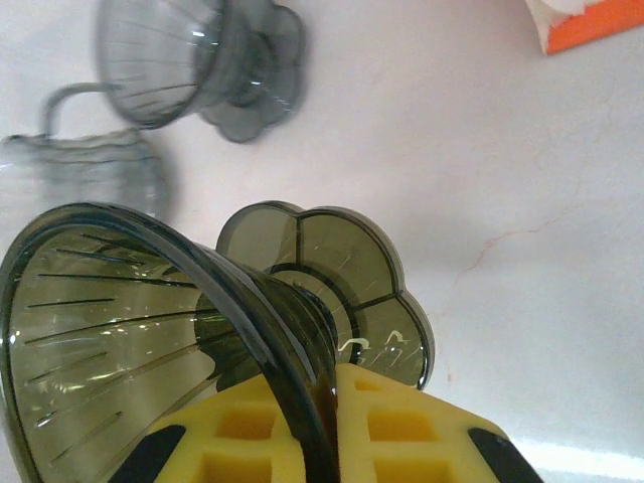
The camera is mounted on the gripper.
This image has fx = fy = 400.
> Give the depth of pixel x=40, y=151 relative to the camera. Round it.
Maybe 26 centimetres.
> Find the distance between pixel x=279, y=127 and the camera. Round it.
Around 26 centimetres.
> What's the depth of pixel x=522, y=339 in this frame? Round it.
About 19 centimetres from the camera.
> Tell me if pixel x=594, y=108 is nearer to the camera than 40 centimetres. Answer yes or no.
yes
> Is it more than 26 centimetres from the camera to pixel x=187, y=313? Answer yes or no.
no
